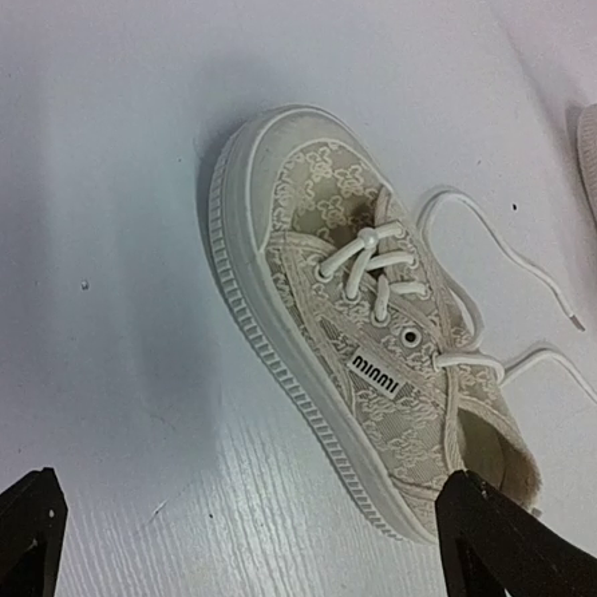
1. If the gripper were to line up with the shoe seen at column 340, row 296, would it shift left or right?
right
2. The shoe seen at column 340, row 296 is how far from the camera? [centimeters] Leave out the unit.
19.5
